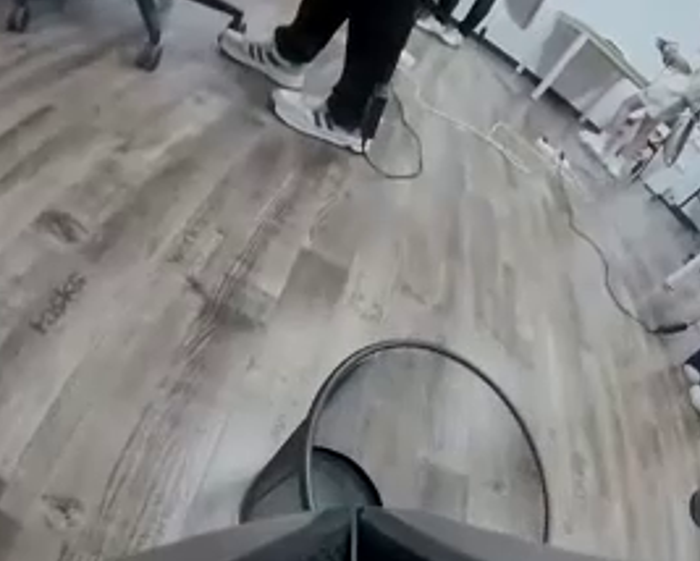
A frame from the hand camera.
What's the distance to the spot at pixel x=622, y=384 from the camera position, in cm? 101.1 cm.
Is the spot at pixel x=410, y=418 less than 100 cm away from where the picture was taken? Yep.
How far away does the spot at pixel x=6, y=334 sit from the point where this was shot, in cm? 39.8 cm.
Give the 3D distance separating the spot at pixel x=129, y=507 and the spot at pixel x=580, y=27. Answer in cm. 398.0 cm.
